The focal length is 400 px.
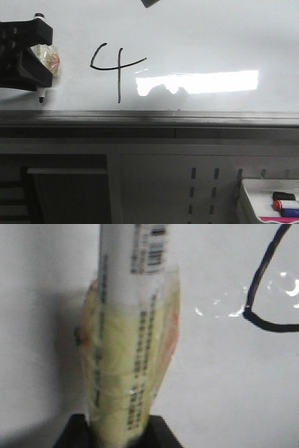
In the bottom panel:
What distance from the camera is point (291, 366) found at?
0.576 feet

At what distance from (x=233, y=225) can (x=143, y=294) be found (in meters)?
0.071

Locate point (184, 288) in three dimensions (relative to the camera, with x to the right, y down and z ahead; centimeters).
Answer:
(1.2, -1.7, 14.2)

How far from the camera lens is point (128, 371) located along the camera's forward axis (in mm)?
98

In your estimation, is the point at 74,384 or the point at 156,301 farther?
the point at 74,384

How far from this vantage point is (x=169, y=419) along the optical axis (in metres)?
0.157

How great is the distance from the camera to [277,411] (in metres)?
0.181

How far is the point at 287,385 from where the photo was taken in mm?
178

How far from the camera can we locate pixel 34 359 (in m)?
0.126

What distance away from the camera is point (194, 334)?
0.150m

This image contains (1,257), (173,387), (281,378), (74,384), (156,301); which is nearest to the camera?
(156,301)

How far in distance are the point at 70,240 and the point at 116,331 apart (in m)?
0.043

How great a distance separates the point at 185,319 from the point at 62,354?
0.153ft

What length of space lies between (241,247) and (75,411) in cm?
8.3

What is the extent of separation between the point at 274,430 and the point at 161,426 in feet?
0.311

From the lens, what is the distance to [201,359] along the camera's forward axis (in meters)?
0.155

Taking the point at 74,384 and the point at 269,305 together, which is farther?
the point at 269,305

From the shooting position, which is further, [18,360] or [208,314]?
[208,314]

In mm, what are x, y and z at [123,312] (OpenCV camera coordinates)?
(-6, -5, 88)

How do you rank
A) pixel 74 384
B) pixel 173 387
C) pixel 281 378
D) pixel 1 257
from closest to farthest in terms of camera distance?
pixel 1 257
pixel 74 384
pixel 173 387
pixel 281 378

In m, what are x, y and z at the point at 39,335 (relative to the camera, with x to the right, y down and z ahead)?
(-0.035, 0.000, 0.124)

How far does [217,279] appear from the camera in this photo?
147mm

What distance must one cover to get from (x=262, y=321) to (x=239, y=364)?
1.9cm
